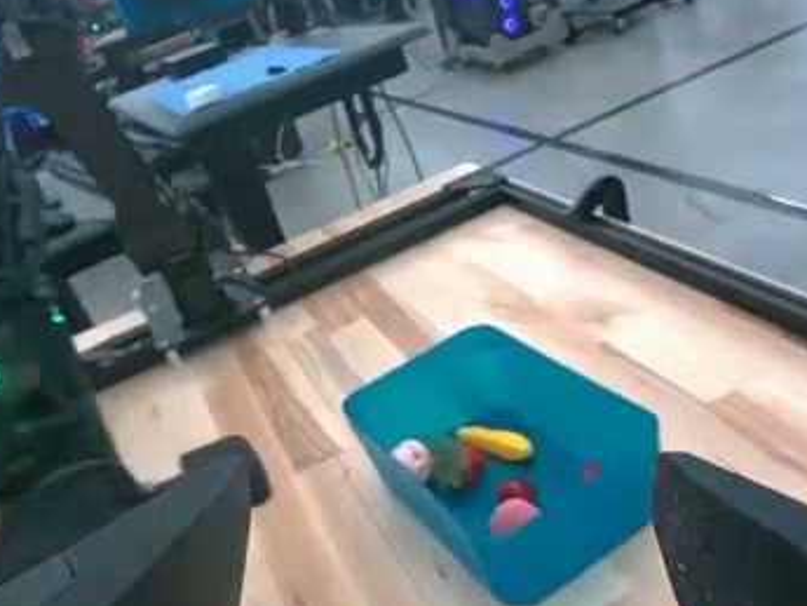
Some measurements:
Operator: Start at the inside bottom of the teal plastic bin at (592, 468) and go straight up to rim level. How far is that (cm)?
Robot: About 6.1 cm
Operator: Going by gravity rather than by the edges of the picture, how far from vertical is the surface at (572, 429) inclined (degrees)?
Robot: About 10°
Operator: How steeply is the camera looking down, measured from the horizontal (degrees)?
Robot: About 27°
